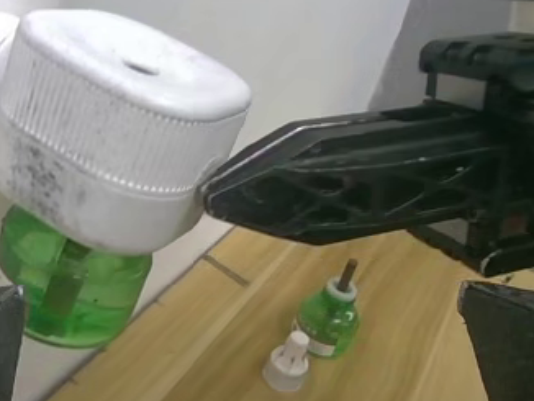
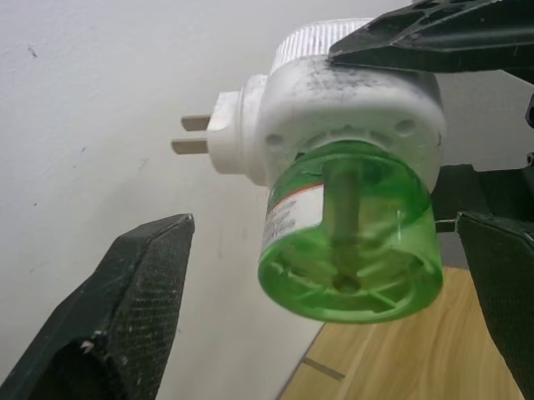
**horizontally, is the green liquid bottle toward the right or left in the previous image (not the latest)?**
Left.

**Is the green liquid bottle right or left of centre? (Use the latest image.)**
Right.

